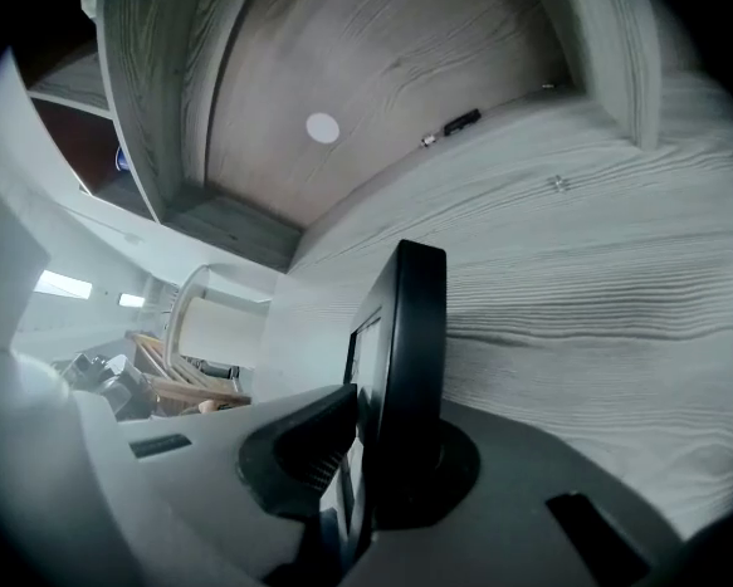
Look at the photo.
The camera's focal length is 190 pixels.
Give me the range from the camera to point (473, 358). (Unit: cm)
Answer: ~10.9 centimetres.
Compared to point (435, 215), how much farther from the lens is point (277, 289) in cm?
Answer: ~35.5 centimetres.
Depth check: is point (288, 345) in front of point (242, 277) from the camera's point of view?
Answer: Yes.
Point (288, 345) and point (369, 287): distance in cm?
Answer: ~22.2 centimetres.
